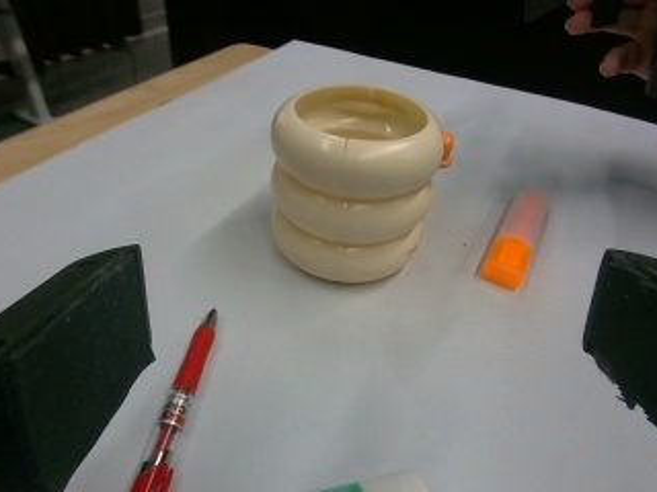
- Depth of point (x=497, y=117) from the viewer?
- around 51.6 centimeters
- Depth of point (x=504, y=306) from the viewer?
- around 28.6 centimeters
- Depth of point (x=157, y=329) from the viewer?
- around 25.1 centimeters
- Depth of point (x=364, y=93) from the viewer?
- around 29.0 centimeters
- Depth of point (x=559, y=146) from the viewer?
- around 47.2 centimeters
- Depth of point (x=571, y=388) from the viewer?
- around 24.3 centimeters
